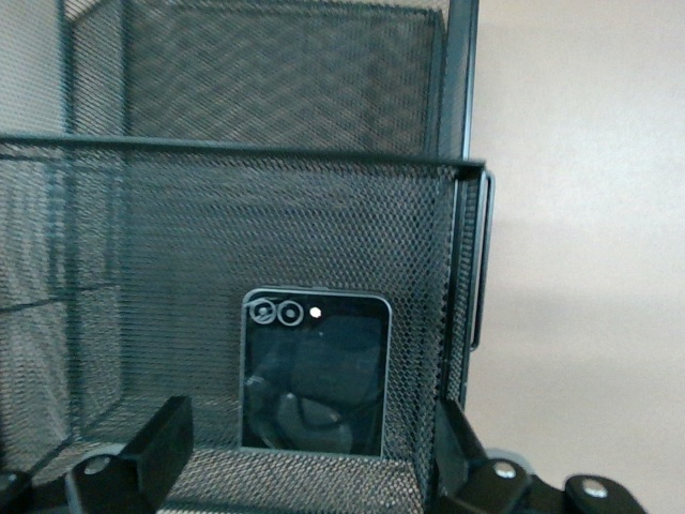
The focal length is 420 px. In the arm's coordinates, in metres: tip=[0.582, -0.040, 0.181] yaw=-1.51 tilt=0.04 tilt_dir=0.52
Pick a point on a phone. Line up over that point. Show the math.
Phone: at (315, 343)
Spot straight below the gripper: (323, 373)
Error right in the image ≈ -0.004 m
Error up in the image ≈ 0.014 m
Image right, in the arm's axes = (cos(yaw), sin(yaw)) = (cos(-1.51), sin(-1.51)) = (0.061, -0.998)
Image up, in the arm's axes = (-sin(yaw), cos(yaw)) = (0.998, 0.061)
Move = error right × image right + error up × image up = -0.004 × (0.061, -0.998) + 0.014 × (0.998, 0.061) = (0.014, 0.005) m
New position = tip + move = (0.582, -0.040) + (0.014, 0.005) = (0.596, -0.035) m
Length of the move = √(0.014² + 0.005²) = 0.015 m
Already lined up (within 0.02 m)? 0.015 < 0.02, so yes
